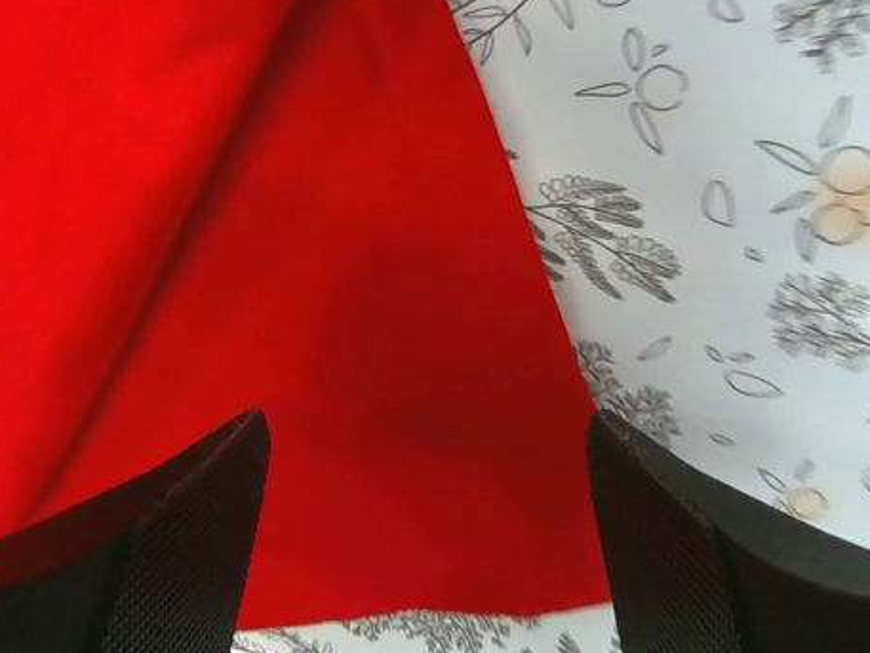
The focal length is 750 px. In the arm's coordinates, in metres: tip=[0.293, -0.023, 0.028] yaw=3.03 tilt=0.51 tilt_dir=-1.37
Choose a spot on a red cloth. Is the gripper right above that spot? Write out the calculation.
Red cloth: pixel (162, 158)
Spot straight below the gripper: (440, 386)
Gap right in the image ≈ -0.058 m
Gap up in the image ≈ 0.049 m
Image right, in the arm's axes = (cos(yaw), sin(yaw)) = (cos(3.03), sin(3.03)) = (-0.994, 0.111)
Image up, in the arm's axes = (-sin(yaw), cos(yaw)) = (-0.111, -0.994)
Move = gap right * image right + gap up * image up = -0.058 * (-0.994, 0.111) + 0.049 * (-0.111, -0.994) = (0.052, -0.055) m
New position = tip + move = (0.293, -0.023) + (0.052, -0.055) = (0.345, -0.078) m
Length of the move = sqrt(0.052^2 + (-0.055)^2) = 0.076 m
Lined up (within 0.02 m)? 0.076 >= 0.02, so no
